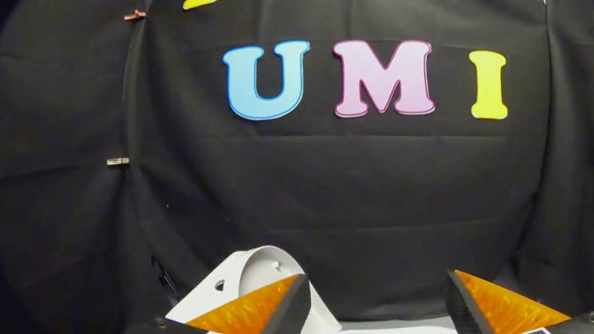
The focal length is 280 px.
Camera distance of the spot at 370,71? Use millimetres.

Looking through the camera, the spot at 370,71 is about 939 mm away.

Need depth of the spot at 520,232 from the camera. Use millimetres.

The camera depth at the spot at 520,232 is 923 mm.

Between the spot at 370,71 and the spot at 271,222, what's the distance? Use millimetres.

The distance separating the spot at 370,71 and the spot at 271,222 is roughly 756 mm.

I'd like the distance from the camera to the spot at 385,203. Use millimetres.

The distance from the camera to the spot at 385,203 comes out to 978 mm.

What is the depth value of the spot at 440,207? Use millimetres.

In this image, the depth of the spot at 440,207 is roughly 945 mm.

